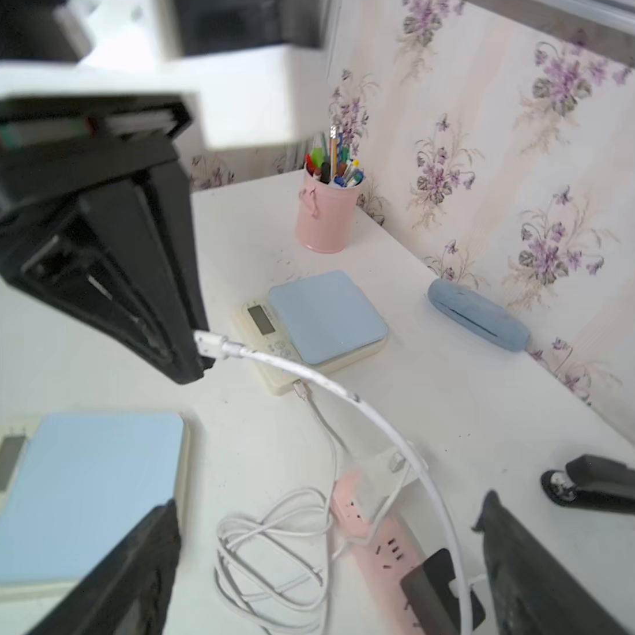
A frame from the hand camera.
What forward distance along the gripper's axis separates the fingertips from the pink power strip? 0.15 m
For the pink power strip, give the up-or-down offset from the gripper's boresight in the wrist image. Down 0.25 m
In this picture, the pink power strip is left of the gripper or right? Right
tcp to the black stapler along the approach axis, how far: 0.22 m
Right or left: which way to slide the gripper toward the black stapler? Right
